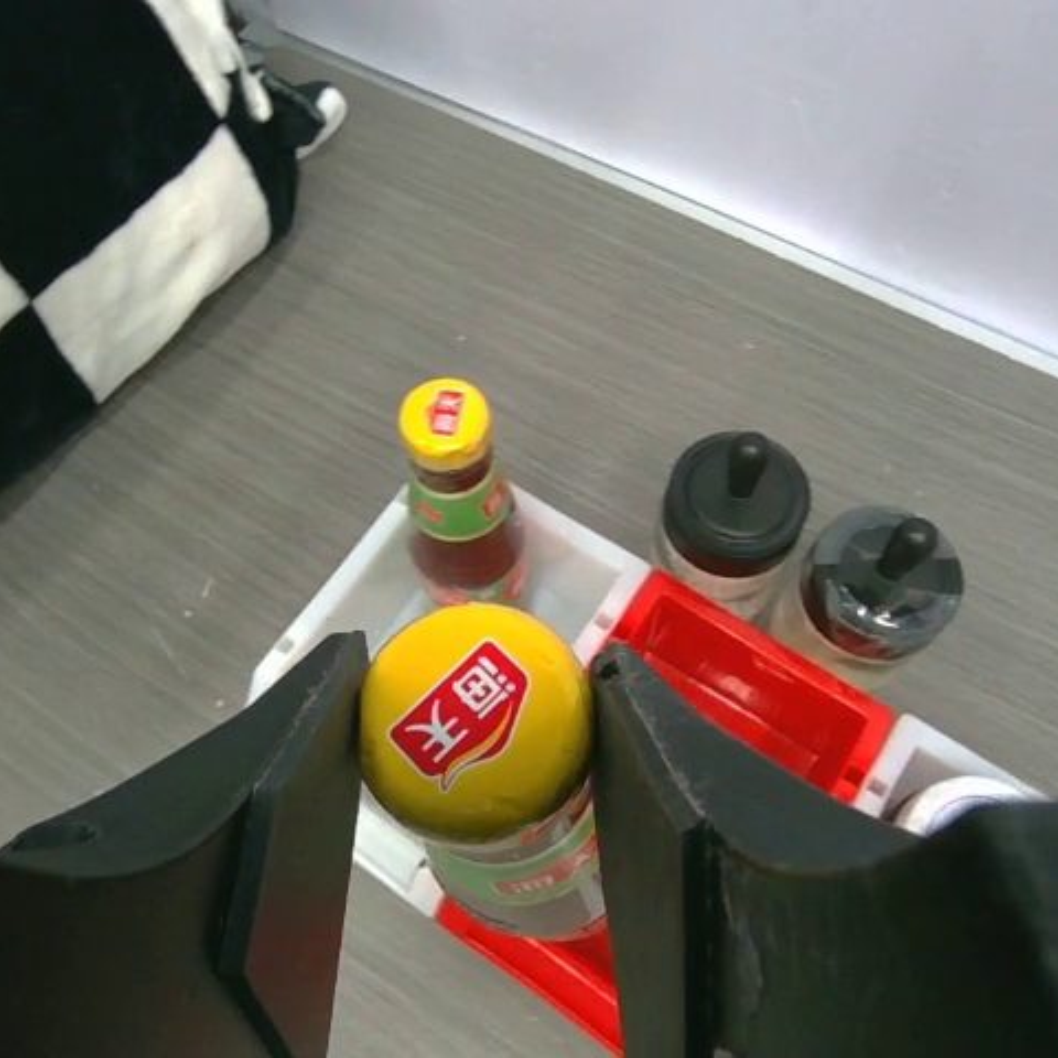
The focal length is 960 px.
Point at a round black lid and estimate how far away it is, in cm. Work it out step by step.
Location: (732, 516)
Opposite edges: (664, 504), (807, 504)
Span in pixels = 807 − 664 = 143 px
Physical span ≈ 6.0 cm
Distance = focal length × physical span / span in pixels = 960 × 6.0 / 143 = 40.3 cm
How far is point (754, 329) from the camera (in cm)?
57.7
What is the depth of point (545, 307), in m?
0.594
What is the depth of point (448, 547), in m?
0.395
